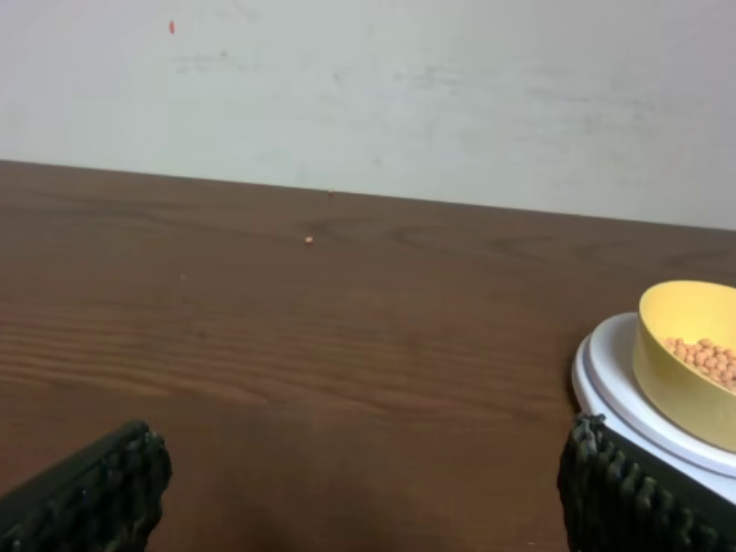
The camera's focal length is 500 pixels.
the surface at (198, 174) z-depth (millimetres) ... 602
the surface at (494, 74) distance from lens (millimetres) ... 544
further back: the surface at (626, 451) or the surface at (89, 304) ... surface at (89, 304)
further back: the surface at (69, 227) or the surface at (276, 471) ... surface at (69, 227)
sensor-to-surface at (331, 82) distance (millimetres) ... 546
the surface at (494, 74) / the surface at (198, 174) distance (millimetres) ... 361
